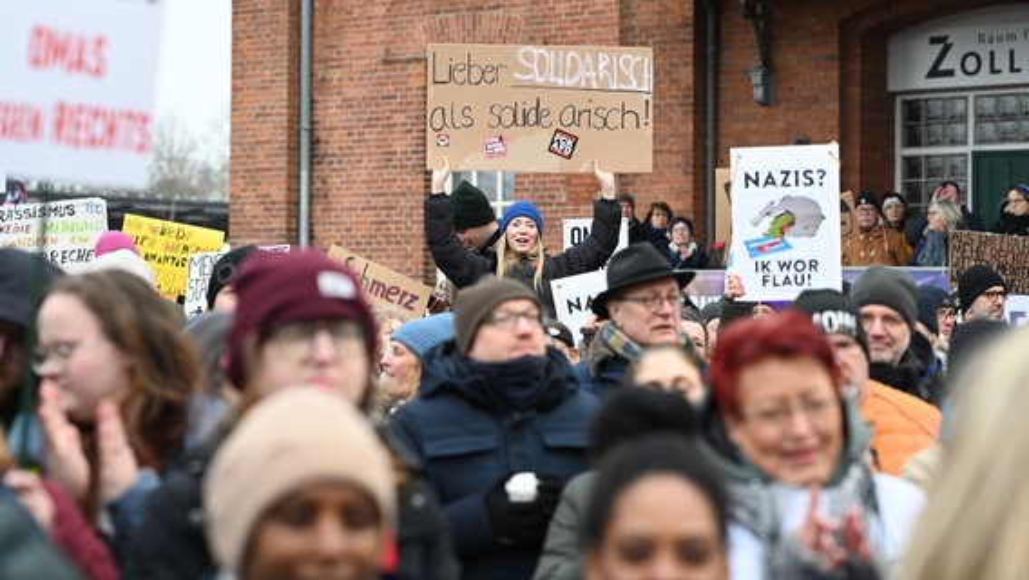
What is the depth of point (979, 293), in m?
10.898
